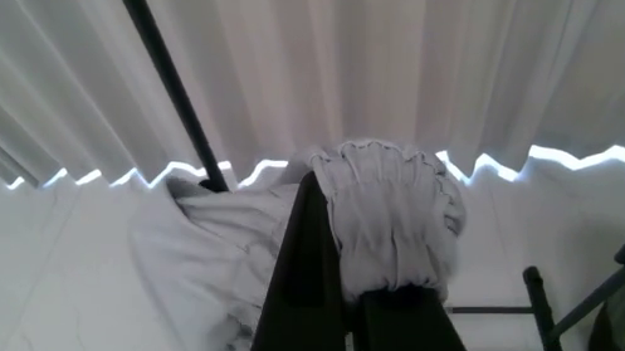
> Can you tell if the spot at pixel (564, 199) is closer to the camera than the spot at pixel (572, 293)?
a) Yes
b) No
b
> Can you tell if the spot at pixel (294, 128) is closer to the camera than the spot at pixel (198, 53)?
a) Yes
b) No
b
> Can you tell if the spot at pixel (303, 118) is closer to the camera than the spot at pixel (288, 57)?
a) No
b) Yes
a
> Please tell me the depth of the spot at pixel (369, 112) as seen from the camera.
a) 1.4m
b) 0.6m
a
> I'm wondering how far the spot at pixel (572, 293) is from the spot at pixel (198, 53).
a) 0.6m
b) 1.3m
b
